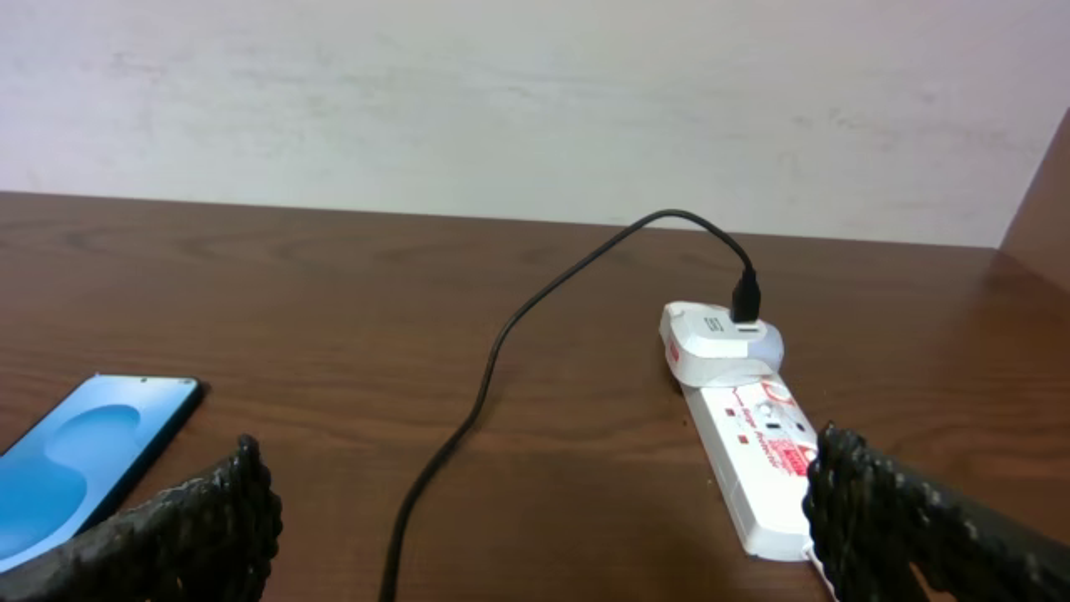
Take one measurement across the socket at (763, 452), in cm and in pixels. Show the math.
Physical size ≈ 10.5 cm
Endpoints: (738, 387), (805, 559)
Size in pixels = sqrt((805 - 738)^2 + (559 - 387)^2) = 185 px
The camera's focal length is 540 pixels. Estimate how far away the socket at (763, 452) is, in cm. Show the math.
Distance from the camera = focal length * physical size / size in pixels = 540 * 10.5 / 185 = 30.6 cm
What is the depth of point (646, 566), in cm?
26.7
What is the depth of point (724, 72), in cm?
54.3
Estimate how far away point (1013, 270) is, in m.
0.585
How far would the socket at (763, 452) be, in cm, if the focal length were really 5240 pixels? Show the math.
Distance from the camera = focal length * physical size / size in pixels = 5240 * 10.5 / 185 = 297.4 cm
